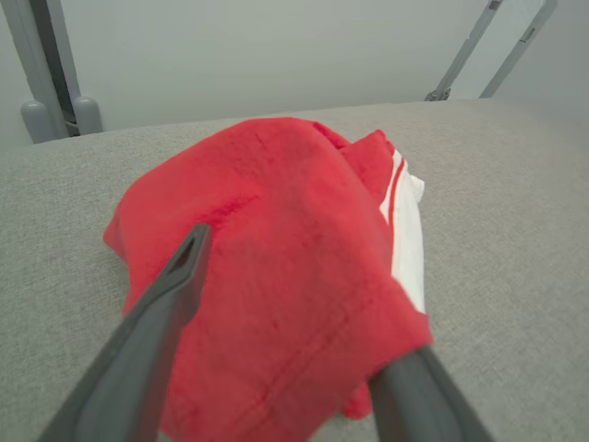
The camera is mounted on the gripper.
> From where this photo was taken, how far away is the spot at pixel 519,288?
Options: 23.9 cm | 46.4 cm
23.9 cm
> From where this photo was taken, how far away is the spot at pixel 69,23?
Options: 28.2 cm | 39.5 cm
39.5 cm
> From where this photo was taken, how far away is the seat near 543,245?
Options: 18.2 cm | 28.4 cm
28.4 cm
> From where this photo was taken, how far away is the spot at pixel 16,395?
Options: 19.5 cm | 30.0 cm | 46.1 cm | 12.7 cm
12.7 cm
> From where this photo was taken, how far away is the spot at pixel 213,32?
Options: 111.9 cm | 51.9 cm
51.9 cm
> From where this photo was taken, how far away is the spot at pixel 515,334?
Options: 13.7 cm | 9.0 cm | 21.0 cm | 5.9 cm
21.0 cm
